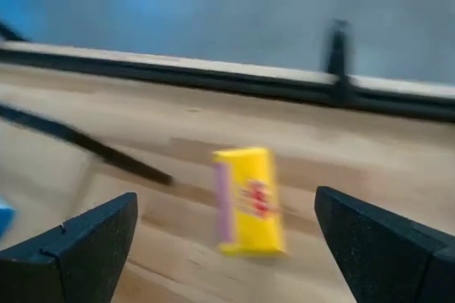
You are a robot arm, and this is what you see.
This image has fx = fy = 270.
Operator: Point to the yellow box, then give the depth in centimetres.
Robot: <249, 202>, 18 cm
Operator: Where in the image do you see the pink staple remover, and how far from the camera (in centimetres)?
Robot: I can't answer that: there isn't a pink staple remover in the photo.
